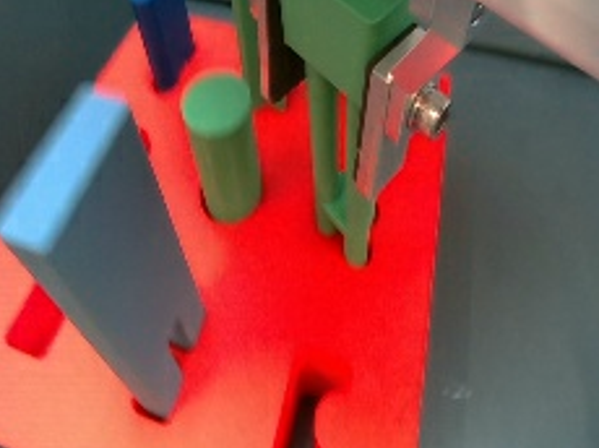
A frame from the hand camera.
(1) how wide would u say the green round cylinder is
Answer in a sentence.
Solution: The real-world width of the green round cylinder is close to 1.1 inches.
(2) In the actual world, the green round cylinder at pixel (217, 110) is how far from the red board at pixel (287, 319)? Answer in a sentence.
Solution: Taking depth into account, the green round cylinder at pixel (217, 110) and the red board at pixel (287, 319) are 3.1 inches apart.
